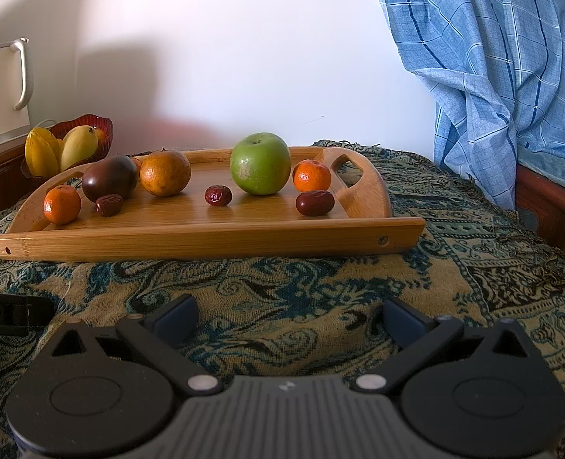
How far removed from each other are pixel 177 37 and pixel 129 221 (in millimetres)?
573

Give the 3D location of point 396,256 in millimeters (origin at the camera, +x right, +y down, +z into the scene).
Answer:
(81, 19, 194)

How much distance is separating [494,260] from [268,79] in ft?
1.98

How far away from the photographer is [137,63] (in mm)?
572

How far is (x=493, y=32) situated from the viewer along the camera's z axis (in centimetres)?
43.7

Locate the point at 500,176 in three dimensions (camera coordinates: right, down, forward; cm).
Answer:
(39.2, -9.7, 40.5)

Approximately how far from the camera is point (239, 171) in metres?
0.26

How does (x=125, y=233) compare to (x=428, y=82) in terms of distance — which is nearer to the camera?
(x=125, y=233)

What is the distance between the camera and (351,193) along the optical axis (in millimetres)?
254

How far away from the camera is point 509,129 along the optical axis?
1.238 feet

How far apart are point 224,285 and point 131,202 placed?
0.17 meters

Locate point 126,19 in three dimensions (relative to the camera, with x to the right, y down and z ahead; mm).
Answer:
(-403, -540, 511)

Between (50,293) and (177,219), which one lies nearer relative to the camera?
(50,293)

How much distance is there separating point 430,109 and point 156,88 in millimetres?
696

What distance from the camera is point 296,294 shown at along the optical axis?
16.5cm

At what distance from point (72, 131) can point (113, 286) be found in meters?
0.42

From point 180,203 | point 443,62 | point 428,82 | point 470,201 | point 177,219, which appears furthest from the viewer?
point 428,82

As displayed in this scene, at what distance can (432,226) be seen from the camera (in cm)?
24.0

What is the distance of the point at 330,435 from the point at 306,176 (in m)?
0.24

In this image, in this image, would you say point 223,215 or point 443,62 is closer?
point 223,215

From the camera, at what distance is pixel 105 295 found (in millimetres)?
159

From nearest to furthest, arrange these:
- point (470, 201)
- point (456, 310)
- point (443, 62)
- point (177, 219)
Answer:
1. point (456, 310)
2. point (177, 219)
3. point (470, 201)
4. point (443, 62)

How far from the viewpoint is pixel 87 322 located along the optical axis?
0.451 ft
